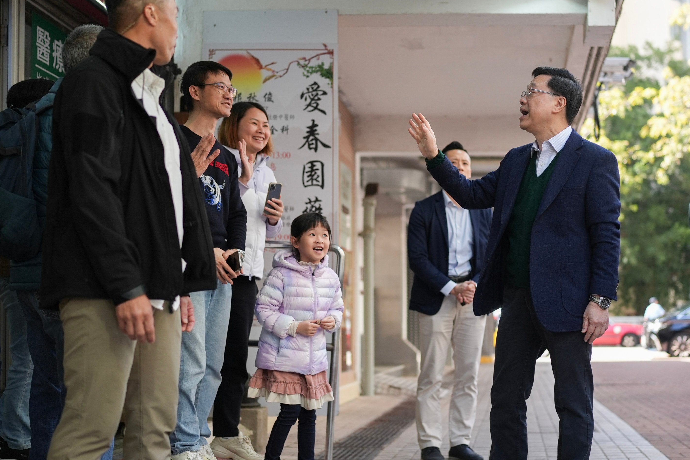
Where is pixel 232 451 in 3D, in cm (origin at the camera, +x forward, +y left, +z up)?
(547, 66, -130)

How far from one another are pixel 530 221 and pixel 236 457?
91.3 inches

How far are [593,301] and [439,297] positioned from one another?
2423mm

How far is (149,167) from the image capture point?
3.08 meters

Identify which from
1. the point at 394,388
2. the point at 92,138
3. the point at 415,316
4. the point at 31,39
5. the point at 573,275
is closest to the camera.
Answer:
the point at 92,138

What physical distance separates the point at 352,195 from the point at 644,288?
30463 mm

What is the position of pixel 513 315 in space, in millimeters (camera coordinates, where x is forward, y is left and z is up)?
(4422, -814, -415)

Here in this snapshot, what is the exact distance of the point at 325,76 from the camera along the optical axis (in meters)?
7.50

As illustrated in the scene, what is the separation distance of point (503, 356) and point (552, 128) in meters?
1.13

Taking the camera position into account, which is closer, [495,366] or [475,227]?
[495,366]

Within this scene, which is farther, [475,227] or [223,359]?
[475,227]

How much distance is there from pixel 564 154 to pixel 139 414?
2325 millimetres

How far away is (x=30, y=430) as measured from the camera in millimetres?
4005

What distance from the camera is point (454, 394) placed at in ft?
21.3

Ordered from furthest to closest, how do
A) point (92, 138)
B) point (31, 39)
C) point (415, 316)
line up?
1. point (415, 316)
2. point (31, 39)
3. point (92, 138)

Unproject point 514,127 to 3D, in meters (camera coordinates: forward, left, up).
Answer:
(13.53, -2.52, 1.51)

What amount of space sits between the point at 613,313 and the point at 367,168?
108 ft

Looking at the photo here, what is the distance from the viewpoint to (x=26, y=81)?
4298mm

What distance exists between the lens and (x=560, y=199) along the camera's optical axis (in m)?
4.26

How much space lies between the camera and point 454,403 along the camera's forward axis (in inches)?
253

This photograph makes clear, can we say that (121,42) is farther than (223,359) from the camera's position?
No

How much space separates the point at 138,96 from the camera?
122 inches

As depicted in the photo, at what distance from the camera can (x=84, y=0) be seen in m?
6.61
